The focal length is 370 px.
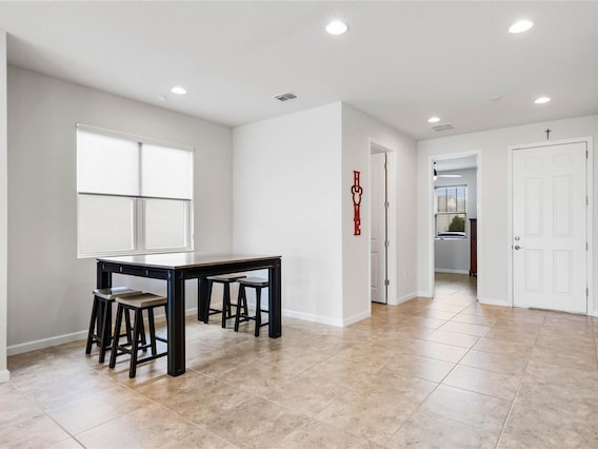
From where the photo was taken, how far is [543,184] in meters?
5.14

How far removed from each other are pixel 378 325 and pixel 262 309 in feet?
5.41

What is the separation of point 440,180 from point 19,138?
8.94 meters

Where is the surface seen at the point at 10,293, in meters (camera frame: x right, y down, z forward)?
(-2.67, 0.64, 3.52)

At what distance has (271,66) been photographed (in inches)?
137

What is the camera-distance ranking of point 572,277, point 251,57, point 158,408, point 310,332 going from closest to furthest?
point 158,408 → point 251,57 → point 310,332 → point 572,277

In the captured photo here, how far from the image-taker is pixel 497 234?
217 inches

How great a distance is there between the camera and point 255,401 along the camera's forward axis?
2.49 m

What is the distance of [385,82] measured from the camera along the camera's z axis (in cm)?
379

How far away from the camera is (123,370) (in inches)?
121

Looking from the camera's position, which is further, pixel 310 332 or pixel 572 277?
pixel 572 277

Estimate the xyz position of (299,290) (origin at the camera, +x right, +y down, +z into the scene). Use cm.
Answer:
(1, 85, 479)

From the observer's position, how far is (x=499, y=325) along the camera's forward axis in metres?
4.32

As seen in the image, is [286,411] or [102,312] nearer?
[286,411]

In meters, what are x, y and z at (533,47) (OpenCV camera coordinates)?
(1.94, -1.46, 2.98)

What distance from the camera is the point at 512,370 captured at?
295cm

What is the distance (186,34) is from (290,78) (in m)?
1.14

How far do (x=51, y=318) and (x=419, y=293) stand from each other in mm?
5147

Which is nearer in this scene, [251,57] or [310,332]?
[251,57]

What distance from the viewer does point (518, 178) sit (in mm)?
5323

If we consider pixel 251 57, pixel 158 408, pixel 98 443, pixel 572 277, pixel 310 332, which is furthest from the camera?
pixel 572 277

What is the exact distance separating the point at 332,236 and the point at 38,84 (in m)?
3.40

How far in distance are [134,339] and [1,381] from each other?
3.25 ft
